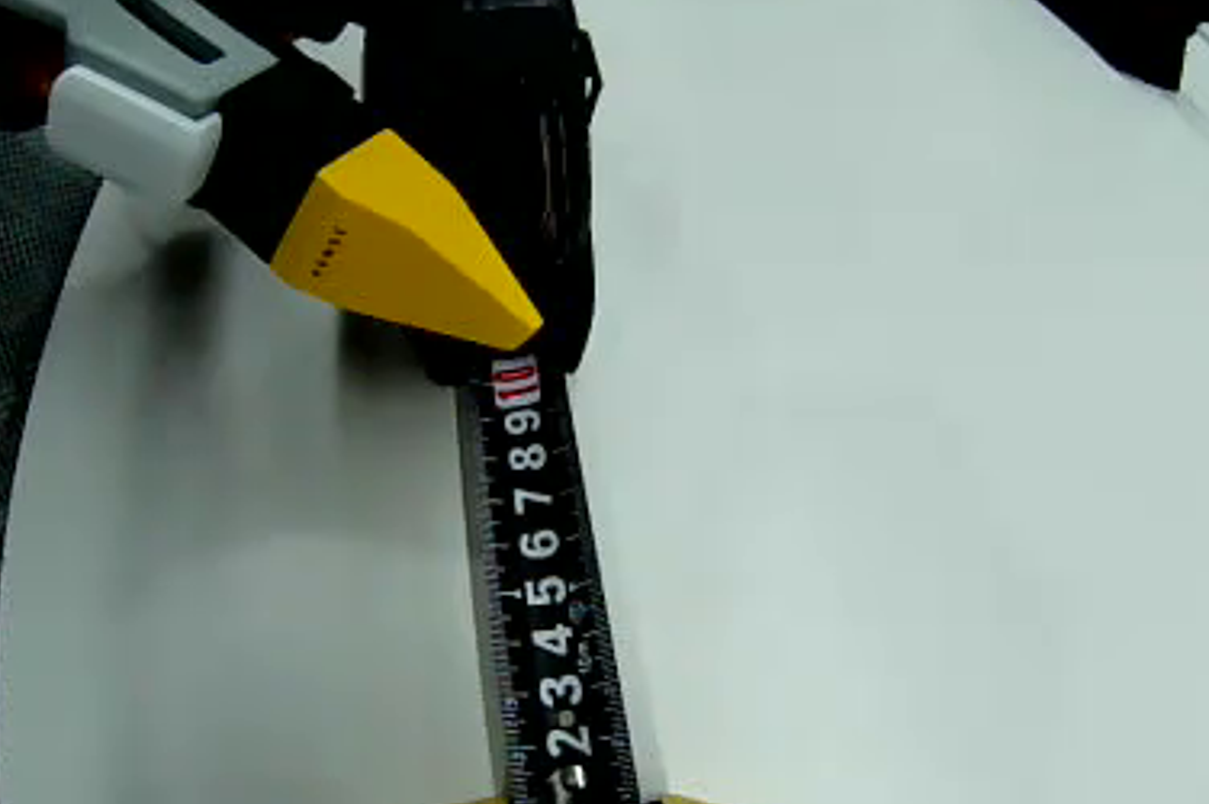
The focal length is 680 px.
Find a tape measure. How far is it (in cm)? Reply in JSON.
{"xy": [548, 641], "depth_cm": 11.8}
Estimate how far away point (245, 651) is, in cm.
14.2
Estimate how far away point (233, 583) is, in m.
0.150
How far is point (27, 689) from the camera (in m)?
0.134
